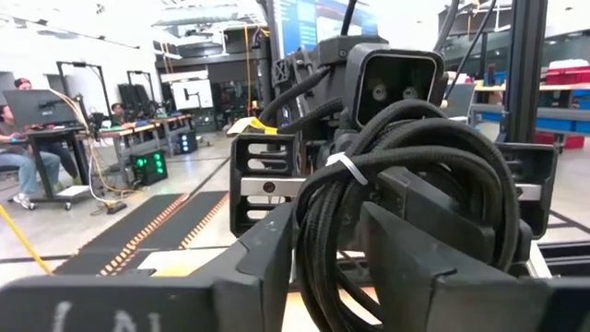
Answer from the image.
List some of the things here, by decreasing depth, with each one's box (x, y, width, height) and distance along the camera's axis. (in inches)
- black computer tower: [177, 131, 21, 23], 222.2 in
- blue storage bin: [494, 72, 13, 14], 181.5 in
- black computer tower: [130, 150, 38, 35], 167.1 in
- red storage bin: [546, 66, 44, 19], 136.1 in
- black desk: [26, 127, 63, 82], 131.2 in
- black computer monitor: [3, 89, 75, 37], 130.4 in
- black floor mat: [54, 192, 173, 83], 98.8 in

